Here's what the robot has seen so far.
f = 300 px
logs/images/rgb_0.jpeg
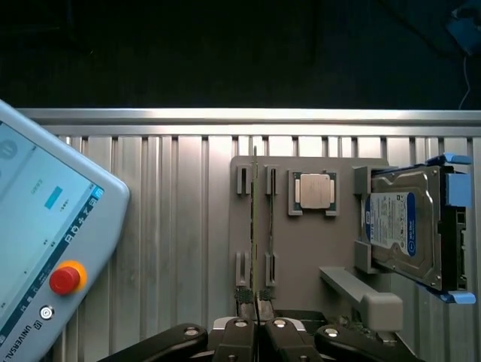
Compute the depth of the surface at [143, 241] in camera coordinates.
That's 0.384 m.

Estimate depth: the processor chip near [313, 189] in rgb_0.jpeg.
It's 0.370 m away.

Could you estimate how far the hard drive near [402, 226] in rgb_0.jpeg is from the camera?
It's about 0.285 m away.

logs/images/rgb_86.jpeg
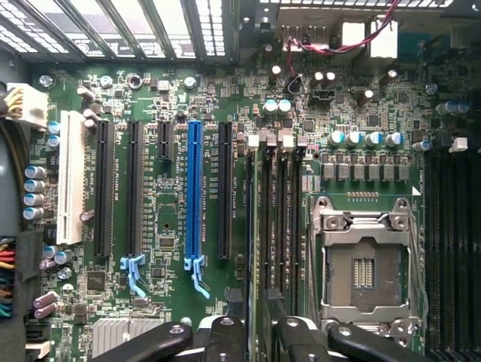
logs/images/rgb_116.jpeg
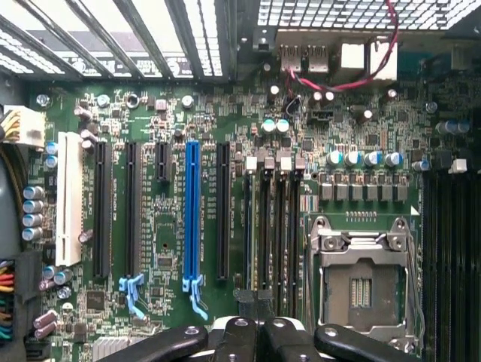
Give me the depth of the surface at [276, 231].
I'd estimate 0.205 m.

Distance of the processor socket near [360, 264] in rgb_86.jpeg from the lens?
I'd say 0.205 m.

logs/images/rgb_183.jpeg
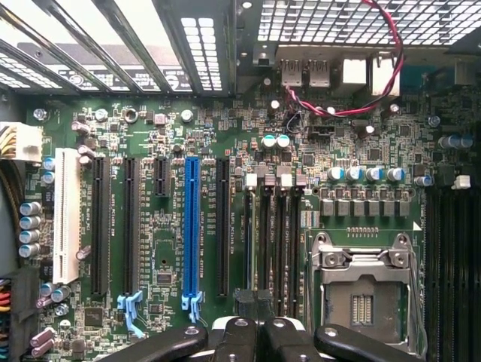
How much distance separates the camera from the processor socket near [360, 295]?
0.202 m or so.

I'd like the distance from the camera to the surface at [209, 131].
That's 0.205 m.

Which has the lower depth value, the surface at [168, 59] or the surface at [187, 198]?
Going with the surface at [168, 59].

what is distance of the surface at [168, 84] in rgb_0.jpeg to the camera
The depth is 1.226 m.

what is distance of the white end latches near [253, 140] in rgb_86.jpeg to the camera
Depth: 0.188 m.

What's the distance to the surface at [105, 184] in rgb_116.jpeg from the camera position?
0.200 m.

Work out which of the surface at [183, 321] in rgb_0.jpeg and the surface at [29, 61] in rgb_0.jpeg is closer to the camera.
The surface at [183, 321] in rgb_0.jpeg.

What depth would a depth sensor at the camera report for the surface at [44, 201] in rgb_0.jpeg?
Estimated at 0.350 m.

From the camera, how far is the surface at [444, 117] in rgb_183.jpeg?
It's 0.208 m away.

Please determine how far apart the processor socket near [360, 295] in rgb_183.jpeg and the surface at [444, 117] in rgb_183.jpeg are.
Somewhere around 0.138 m.

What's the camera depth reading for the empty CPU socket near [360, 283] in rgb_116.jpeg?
It's about 0.205 m away.

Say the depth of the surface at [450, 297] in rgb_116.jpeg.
0.205 m or so.

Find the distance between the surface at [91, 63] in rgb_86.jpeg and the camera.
0.209 m.

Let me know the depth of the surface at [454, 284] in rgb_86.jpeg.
0.206 m.

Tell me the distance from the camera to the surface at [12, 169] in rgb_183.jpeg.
The surface at [12, 169] in rgb_183.jpeg sits about 0.192 m away.

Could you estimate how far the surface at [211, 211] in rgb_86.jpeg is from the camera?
About 0.206 m from the camera.

